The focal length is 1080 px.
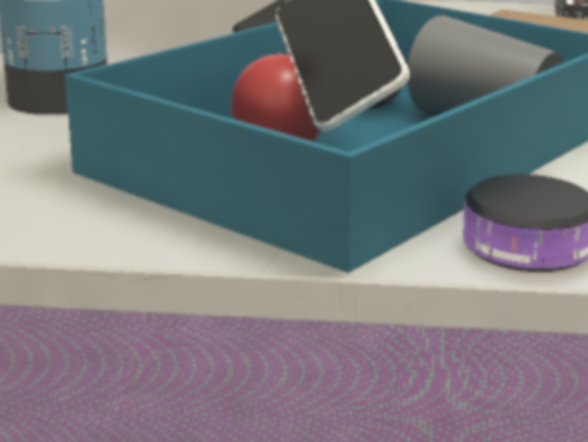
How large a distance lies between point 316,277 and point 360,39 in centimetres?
20.8

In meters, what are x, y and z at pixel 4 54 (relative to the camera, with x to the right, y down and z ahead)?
(-0.247, -0.143, 0.939)

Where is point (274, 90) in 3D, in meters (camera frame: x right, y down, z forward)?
(-0.014, -0.096, 0.795)

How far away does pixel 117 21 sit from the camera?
4.140ft

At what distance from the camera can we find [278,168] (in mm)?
669

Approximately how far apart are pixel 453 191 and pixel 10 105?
0.43 meters

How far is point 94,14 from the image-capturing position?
0.93m

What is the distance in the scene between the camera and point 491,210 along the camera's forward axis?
0.66 m

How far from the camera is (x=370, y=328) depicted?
2.07 m

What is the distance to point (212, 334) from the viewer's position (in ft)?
6.74

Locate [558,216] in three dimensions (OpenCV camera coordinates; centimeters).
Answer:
(16.0, -0.3, 64.7)

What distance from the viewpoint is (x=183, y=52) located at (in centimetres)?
85.8

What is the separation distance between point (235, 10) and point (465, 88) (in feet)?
1.70

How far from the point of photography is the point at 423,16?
1015 millimetres

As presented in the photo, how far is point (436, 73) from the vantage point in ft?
2.90

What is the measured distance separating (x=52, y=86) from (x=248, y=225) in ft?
1.01
